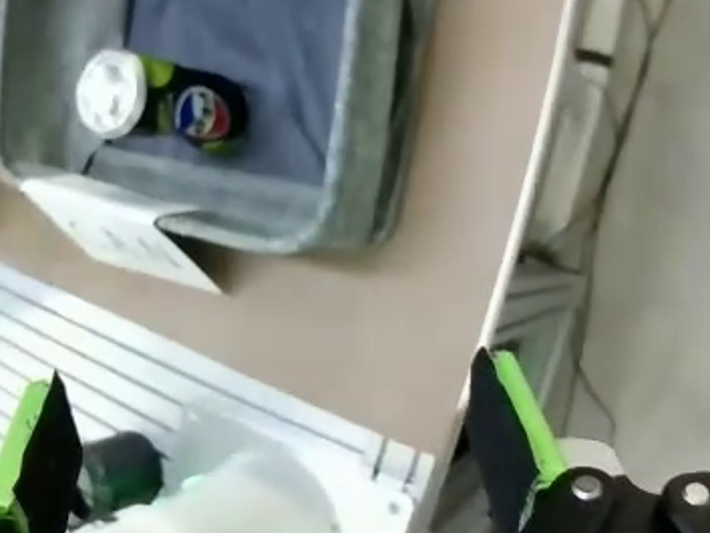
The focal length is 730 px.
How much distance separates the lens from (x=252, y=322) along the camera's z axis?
0.488 m

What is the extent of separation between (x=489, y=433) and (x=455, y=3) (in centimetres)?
34.6

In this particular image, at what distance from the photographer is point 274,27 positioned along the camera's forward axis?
1.545 feet

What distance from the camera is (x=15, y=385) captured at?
789mm

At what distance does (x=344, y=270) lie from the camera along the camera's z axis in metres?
0.459

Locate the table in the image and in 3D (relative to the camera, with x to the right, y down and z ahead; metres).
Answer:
(485, 21), at (0.081, -0.143, 0.416)

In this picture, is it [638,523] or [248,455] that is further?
[248,455]

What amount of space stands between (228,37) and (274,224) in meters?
0.143

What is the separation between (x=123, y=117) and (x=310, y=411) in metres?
0.320

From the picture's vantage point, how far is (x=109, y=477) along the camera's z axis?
0.653 m

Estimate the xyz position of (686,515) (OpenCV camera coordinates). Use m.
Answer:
(0.049, 0.037, 0.097)

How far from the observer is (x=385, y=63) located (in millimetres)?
374

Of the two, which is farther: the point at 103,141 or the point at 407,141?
the point at 103,141

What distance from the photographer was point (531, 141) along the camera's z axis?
409 mm

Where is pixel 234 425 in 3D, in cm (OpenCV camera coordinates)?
(-10.7, 14.5, 65.2)

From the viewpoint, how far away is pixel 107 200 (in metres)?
0.429

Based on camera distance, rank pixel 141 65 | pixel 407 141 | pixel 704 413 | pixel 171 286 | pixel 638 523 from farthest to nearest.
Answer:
pixel 704 413, pixel 171 286, pixel 407 141, pixel 141 65, pixel 638 523

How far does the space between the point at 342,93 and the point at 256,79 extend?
0.485 ft
